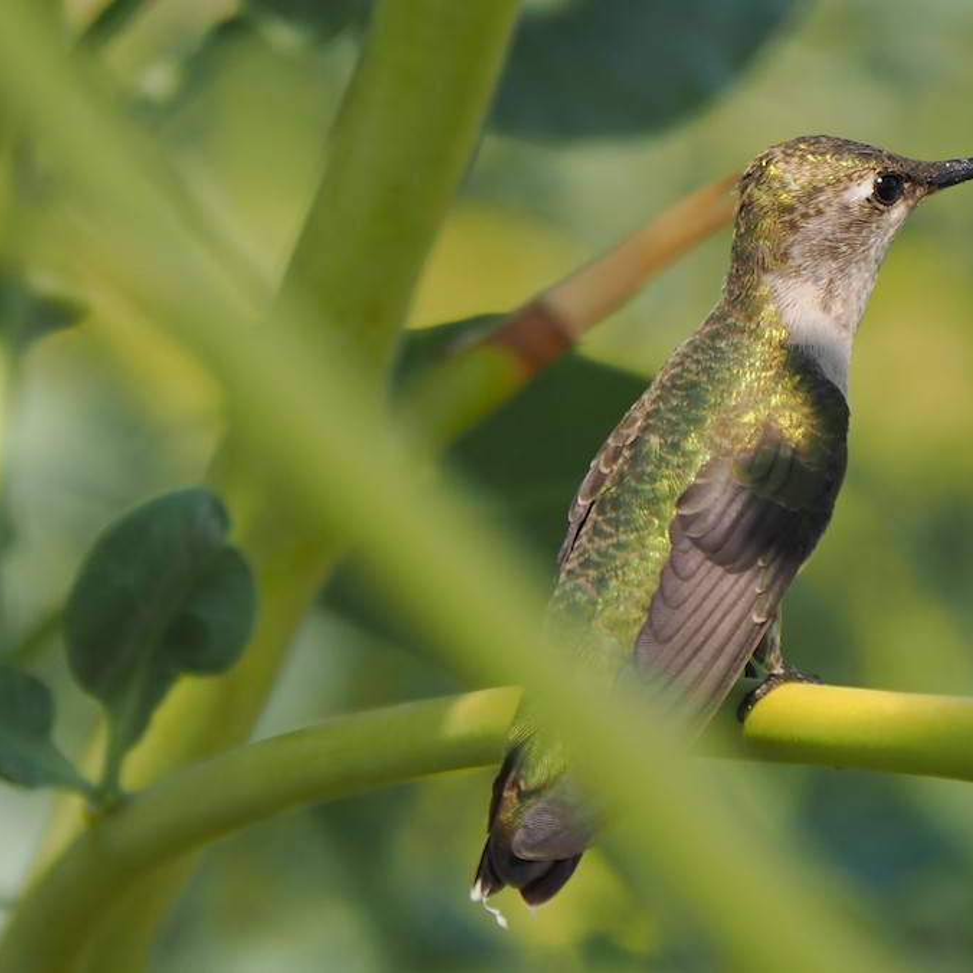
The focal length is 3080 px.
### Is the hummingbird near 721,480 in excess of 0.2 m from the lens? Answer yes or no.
yes

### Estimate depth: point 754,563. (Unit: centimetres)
Roughly 26 cm.

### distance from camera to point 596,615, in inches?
The camera is 10 in from point 596,615.

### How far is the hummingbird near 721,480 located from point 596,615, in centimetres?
2 cm

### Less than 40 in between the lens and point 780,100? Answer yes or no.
yes

